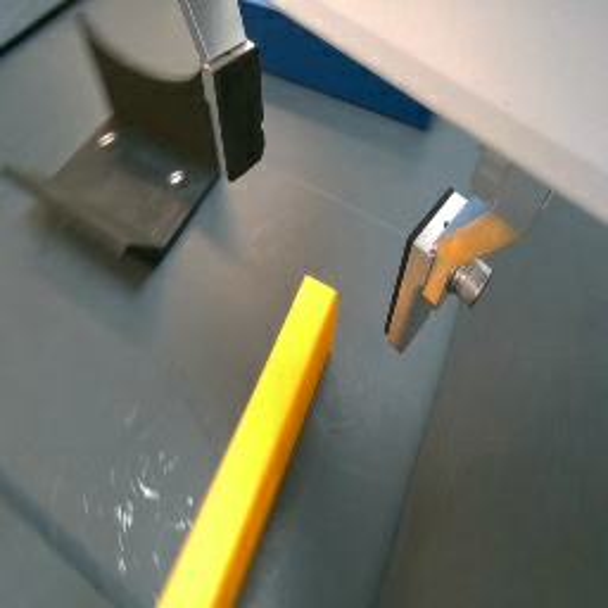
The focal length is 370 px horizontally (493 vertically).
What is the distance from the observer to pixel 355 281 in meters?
0.272

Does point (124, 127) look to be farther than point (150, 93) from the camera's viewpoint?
Yes

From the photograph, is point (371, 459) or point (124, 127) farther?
point (124, 127)

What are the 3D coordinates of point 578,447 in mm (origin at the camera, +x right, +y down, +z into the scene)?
(119, 46, 155)

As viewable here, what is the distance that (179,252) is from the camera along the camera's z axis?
28.3 centimetres

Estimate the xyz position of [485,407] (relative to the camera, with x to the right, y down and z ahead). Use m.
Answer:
(0.101, 0.042, 0.198)

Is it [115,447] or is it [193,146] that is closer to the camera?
[115,447]

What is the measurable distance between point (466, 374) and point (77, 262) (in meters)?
0.280

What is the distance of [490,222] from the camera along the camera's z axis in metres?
0.090

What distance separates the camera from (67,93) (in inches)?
14.34

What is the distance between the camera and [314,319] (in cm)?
19.7

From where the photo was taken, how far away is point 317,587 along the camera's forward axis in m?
0.192

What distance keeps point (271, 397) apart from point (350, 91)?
262 mm

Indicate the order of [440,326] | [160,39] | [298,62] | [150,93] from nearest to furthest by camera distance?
1. [440,326]
2. [150,93]
3. [298,62]
4. [160,39]

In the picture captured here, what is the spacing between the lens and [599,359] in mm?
169

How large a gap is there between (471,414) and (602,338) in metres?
0.065

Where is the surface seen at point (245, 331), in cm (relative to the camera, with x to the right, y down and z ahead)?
(-3.5, 1.4, 25.5)

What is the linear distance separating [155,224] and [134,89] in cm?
9.0

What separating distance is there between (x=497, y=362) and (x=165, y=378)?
20.2cm

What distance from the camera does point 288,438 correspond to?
194mm

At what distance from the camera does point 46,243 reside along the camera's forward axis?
0.941 ft

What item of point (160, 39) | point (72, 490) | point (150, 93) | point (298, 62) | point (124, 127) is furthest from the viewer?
point (160, 39)

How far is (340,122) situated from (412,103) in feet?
0.213
